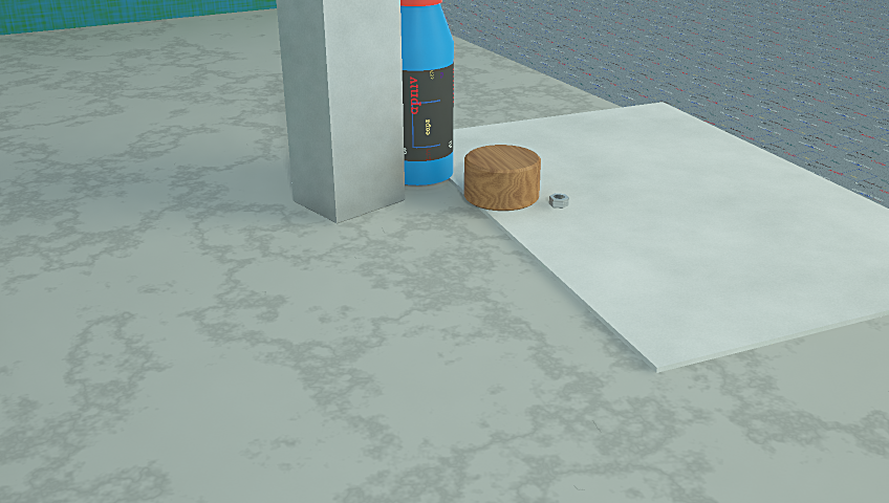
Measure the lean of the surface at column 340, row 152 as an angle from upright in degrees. approximately 0°
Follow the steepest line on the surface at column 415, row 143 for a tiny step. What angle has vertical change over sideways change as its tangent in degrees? approximately 90°
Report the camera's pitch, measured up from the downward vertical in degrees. approximately 63°
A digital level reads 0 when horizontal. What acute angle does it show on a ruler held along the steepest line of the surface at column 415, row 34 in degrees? approximately 70°
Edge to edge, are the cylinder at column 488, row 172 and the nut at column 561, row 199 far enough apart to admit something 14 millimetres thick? no
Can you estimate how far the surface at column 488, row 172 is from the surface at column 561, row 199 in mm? approximately 45 millimetres
